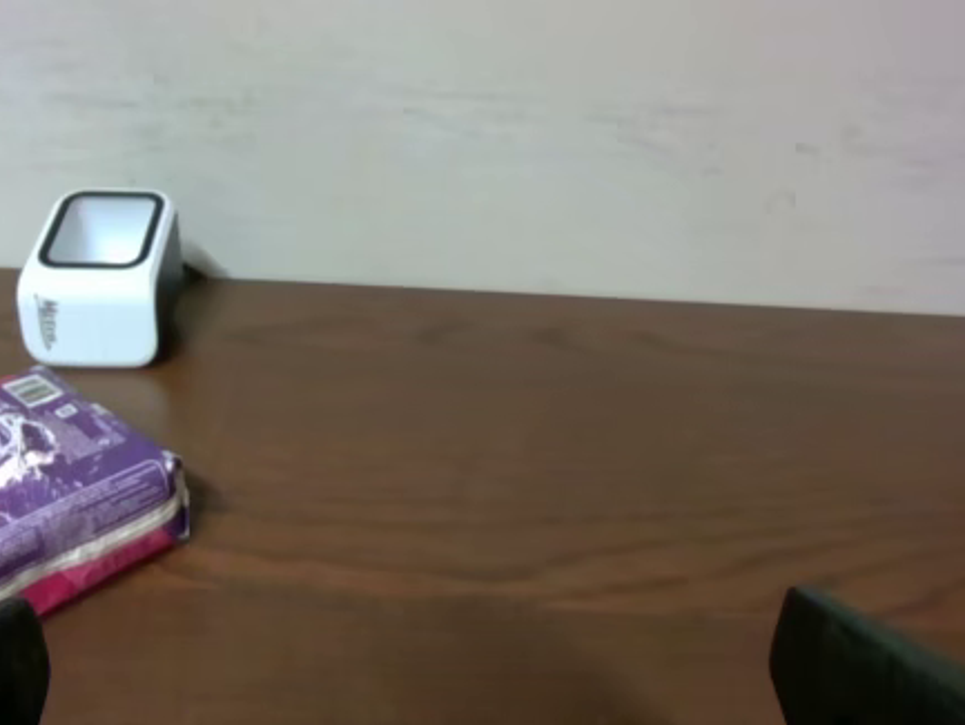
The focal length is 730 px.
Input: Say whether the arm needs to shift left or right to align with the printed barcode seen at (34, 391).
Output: left
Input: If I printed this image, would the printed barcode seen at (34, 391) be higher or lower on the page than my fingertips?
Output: higher
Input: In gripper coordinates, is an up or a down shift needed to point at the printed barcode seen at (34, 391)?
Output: down
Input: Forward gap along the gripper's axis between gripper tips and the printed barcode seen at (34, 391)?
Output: 9.7 inches
